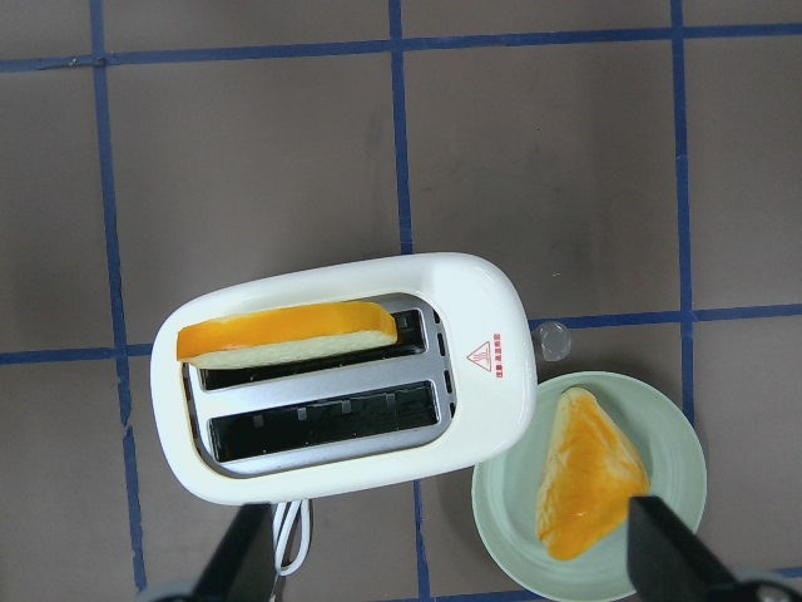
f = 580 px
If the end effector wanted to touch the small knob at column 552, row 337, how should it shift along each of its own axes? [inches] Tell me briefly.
Move 3.1 inches right, 0.7 inches up and 7.8 inches forward.
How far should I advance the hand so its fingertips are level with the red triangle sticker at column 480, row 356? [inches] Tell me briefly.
About 6.9 inches along the axis.
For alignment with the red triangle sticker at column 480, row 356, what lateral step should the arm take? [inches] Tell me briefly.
1.2 inches right or so.
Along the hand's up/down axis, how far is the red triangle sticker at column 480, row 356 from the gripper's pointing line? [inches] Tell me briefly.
Approximately 0.4 inches up.
